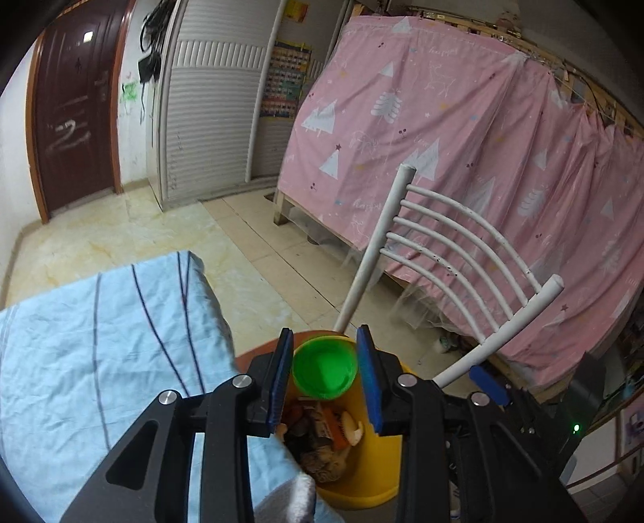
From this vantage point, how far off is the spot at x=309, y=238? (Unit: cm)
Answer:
165.3 centimeters.
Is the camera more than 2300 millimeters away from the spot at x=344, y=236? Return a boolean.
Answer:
False
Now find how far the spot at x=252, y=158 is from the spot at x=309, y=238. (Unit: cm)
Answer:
89.0 centimeters.
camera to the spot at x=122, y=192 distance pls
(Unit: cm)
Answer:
157.8 centimeters.
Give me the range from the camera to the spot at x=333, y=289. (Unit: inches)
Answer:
54.0 inches.
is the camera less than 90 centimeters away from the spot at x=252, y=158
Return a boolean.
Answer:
False
